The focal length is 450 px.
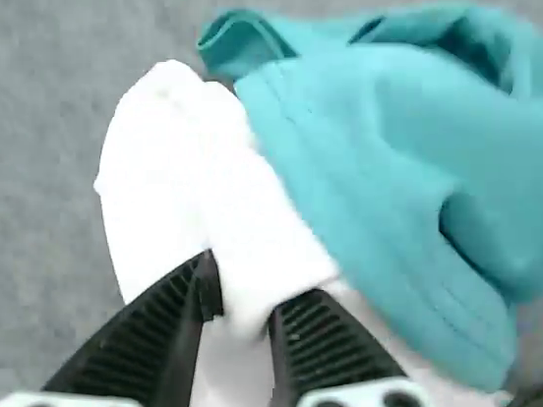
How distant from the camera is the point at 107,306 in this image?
200mm

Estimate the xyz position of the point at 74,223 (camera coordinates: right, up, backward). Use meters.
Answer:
(-0.091, -0.009, -0.203)

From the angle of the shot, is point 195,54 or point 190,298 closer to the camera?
point 190,298

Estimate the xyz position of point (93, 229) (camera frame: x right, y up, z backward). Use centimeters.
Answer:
(-8.1, -1.2, -20.3)

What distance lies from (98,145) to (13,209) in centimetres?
4.8

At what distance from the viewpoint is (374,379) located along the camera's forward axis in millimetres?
83

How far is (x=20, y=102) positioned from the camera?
8.11 inches

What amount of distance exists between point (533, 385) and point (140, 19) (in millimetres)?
253

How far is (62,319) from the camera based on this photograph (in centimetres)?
19.9

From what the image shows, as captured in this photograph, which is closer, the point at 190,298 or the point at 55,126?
the point at 190,298

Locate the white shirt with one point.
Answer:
(167, 186)

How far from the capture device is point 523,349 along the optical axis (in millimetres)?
215

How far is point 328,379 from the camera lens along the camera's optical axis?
8.5cm

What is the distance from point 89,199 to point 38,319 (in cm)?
5.8

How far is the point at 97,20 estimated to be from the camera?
21.2 cm

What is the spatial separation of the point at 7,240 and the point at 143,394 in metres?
0.155

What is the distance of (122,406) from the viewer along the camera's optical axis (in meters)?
0.073

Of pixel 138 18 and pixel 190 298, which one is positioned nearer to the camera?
pixel 190 298
